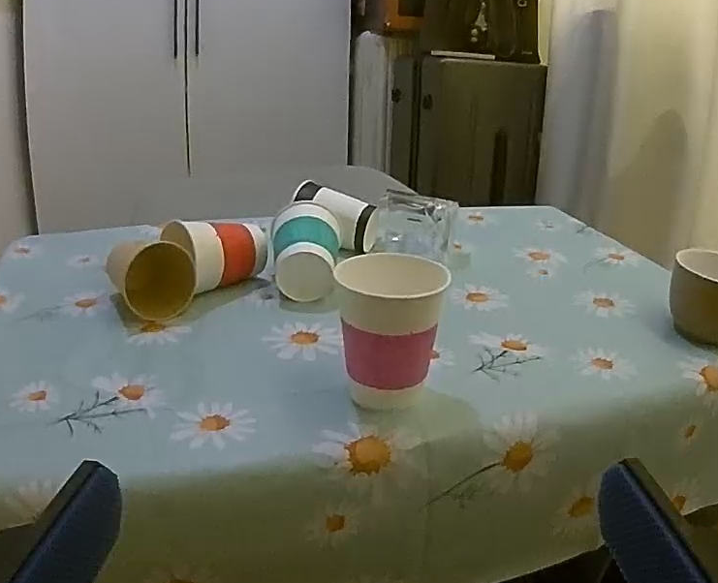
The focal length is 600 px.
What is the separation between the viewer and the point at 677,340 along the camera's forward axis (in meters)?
0.502

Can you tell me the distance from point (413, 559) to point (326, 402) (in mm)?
129

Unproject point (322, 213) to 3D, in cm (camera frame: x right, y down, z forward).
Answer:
(-3.7, -7.9, 60.1)

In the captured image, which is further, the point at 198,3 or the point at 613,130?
the point at 198,3

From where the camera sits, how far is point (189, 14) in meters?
1.597

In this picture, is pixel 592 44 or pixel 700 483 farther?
pixel 592 44

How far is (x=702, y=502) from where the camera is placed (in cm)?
48.2

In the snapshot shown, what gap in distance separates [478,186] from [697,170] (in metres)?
0.571

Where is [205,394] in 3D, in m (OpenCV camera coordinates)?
(-0.109, 0.073, 0.412)

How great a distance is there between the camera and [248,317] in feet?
1.743

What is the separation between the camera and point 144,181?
175.9 centimetres

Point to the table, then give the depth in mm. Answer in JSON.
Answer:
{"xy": [265, 428], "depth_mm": 379}

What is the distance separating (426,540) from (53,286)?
453 millimetres

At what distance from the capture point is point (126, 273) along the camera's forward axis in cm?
48.8

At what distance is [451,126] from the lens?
1436mm

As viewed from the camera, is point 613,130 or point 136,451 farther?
point 613,130

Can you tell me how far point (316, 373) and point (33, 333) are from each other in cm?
26.6

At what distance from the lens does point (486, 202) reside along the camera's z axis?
152.0 centimetres

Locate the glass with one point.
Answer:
[413, 225]
